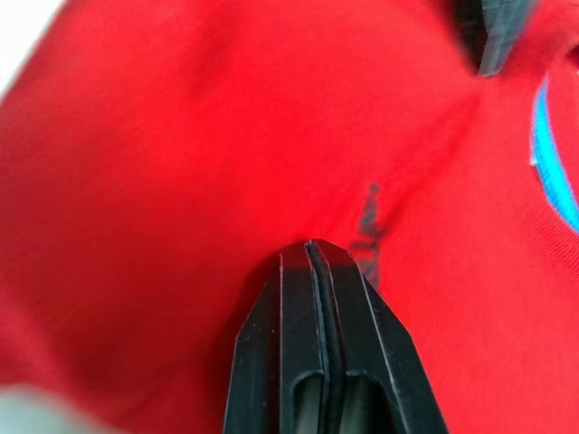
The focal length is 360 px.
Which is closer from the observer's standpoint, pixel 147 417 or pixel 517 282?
pixel 147 417

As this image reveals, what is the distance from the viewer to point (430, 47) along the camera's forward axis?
11.7cm

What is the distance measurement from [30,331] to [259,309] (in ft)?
0.15

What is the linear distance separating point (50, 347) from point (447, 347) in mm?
96

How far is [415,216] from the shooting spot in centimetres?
10.3

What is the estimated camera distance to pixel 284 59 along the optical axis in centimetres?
9.9

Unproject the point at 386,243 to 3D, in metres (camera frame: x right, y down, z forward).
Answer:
(0.028, 0.008, 0.100)

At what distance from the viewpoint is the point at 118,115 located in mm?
81

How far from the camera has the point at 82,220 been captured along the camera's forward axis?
7.5cm

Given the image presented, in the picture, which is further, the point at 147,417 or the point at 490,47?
the point at 490,47

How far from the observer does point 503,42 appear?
0.12 meters

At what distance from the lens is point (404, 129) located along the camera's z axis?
107 millimetres

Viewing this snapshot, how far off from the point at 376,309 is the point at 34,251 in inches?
2.68

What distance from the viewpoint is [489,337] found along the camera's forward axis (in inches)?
3.97

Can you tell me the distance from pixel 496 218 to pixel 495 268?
16 millimetres

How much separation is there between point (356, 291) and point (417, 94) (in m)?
0.07

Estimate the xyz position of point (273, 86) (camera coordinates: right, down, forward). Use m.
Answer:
(-0.004, -0.035, 0.097)

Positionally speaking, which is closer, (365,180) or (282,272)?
(282,272)

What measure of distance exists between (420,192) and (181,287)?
2.82 inches

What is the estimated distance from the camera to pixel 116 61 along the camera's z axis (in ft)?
0.27

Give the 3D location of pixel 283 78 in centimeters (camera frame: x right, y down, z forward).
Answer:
(-0.1, -3.8, 9.8)
